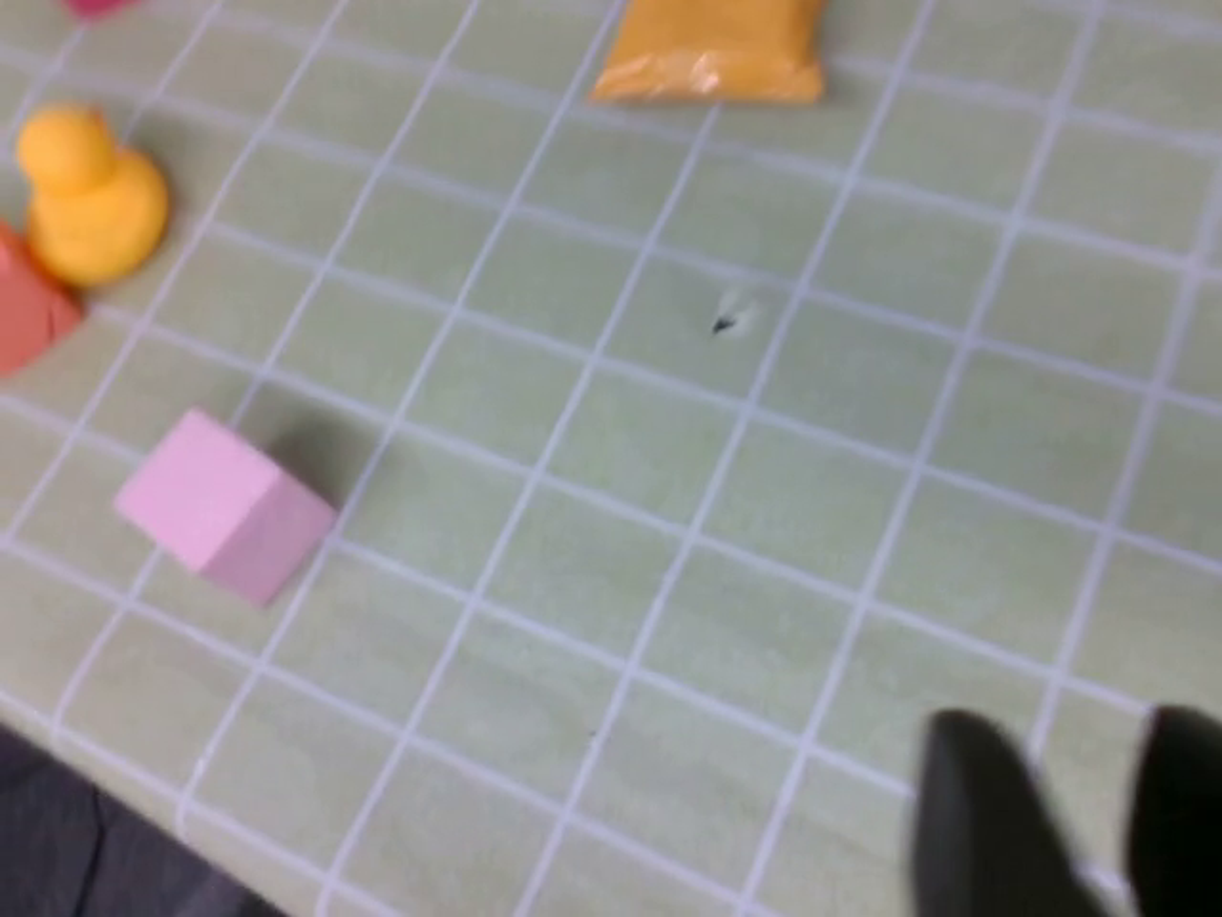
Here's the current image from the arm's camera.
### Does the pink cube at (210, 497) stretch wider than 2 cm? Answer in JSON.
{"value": true}

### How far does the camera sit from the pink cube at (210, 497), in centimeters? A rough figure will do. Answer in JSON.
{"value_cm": 30}

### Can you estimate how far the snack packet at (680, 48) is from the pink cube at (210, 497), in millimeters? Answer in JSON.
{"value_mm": 191}

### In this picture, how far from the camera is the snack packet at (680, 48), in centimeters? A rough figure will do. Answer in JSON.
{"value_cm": 35}

